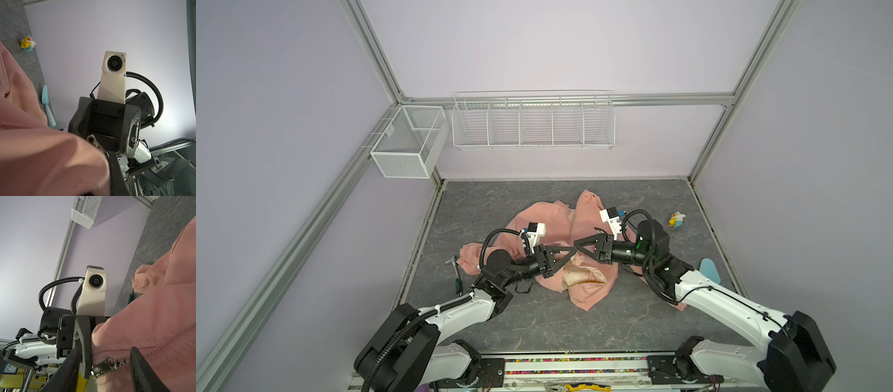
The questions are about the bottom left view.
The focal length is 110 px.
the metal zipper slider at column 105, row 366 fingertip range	0.4 inches
